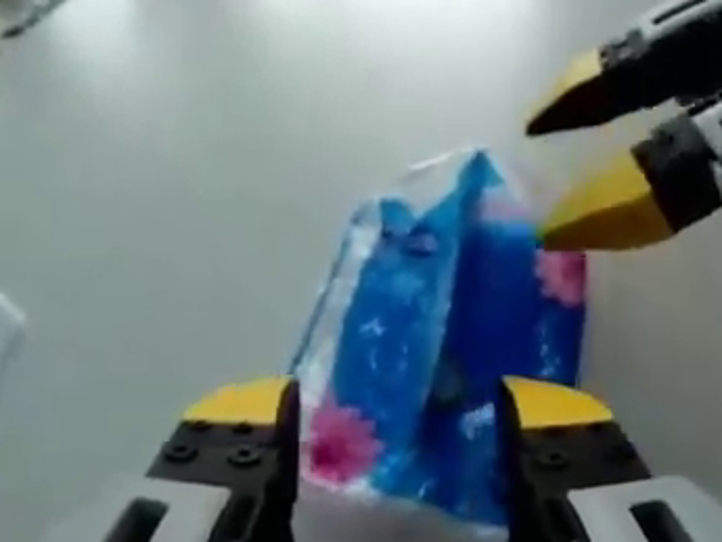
**Does pixel (x=706, y=459) appear closer to the camera than pixel (x=402, y=82) in this picture?**
yep

**How far is pixel (x=476, y=201) from where the picture was taken, in metres?**
0.168

**Tell me if pixel (x=243, y=379) is beyond 0.38 m from the camera.**
nope

**How far away does pixel (x=683, y=524) sit from the point where this was shot, in metres?**
0.049

**please estimate depth for pixel (x=93, y=360)
Give it in metres.**
0.187

**Would you say pixel (x=124, y=233) lies more than 0.5 m from where the camera is?**
nope

**I want to know how far pixel (x=683, y=524) is from pixel (x=243, y=379). Give it in metres.**
0.160

